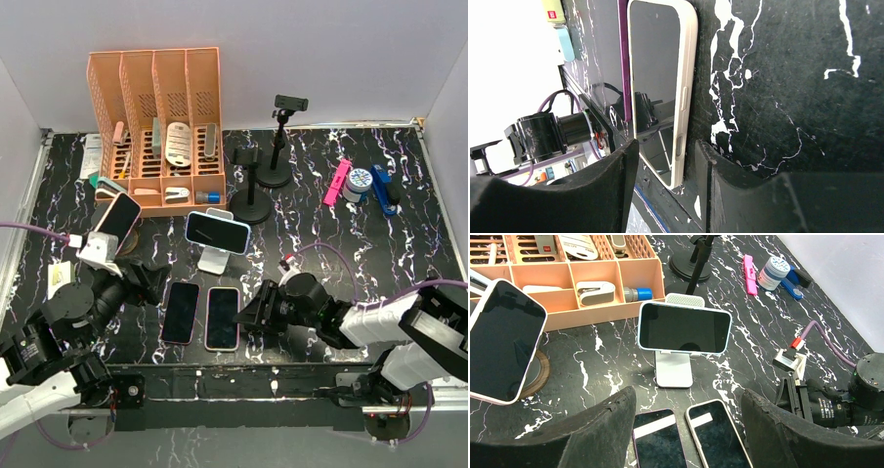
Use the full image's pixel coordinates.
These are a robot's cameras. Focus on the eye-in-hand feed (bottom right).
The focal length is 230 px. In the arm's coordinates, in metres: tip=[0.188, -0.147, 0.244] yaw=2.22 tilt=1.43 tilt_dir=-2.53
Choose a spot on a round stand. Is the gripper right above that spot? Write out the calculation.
Round stand: at (539, 374)
Going straight down, the gripper lands at: (644, 455)
Offset right in the picture ≈ -0.173 m
Offset up in the picture ≈ 0.106 m
Picture right, in the arm's axes = (cos(yaw), sin(yaw)) = (cos(2.22), sin(2.22)) = (-0.605, 0.797)
Picture up, in the arm's axes = (-sin(yaw), cos(yaw)) = (-0.797, -0.605)
Move = offset right * picture right + offset up * picture up = -0.173 * (-0.605, 0.797) + 0.106 * (-0.797, -0.605) = (0.020, -0.202) m
Target = tip + move = (0.188, -0.147) + (0.020, -0.202) = (0.208, -0.349) m
Distance to move = sqrt(0.020^2 + (-0.202)^2) = 0.203 m
Lined up (within 0.02 m)? 0.203 >= 0.02, so no
